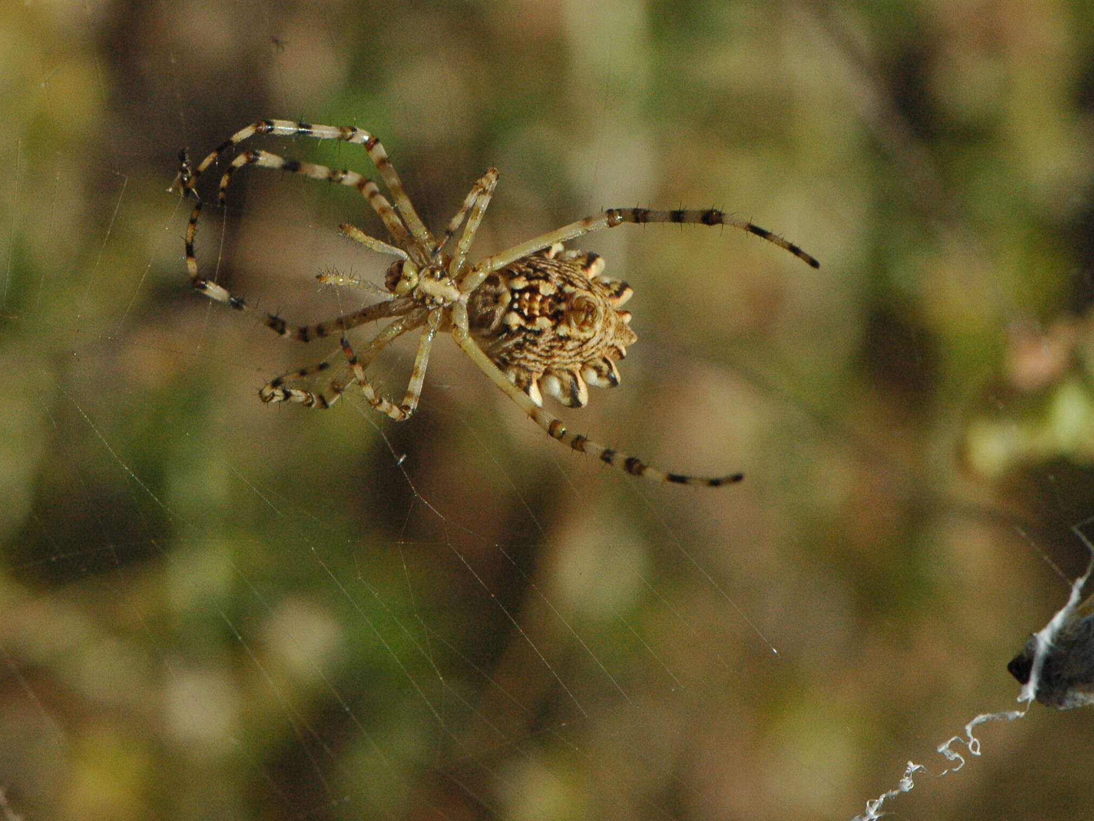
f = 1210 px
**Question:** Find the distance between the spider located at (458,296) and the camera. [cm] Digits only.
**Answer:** 10.2

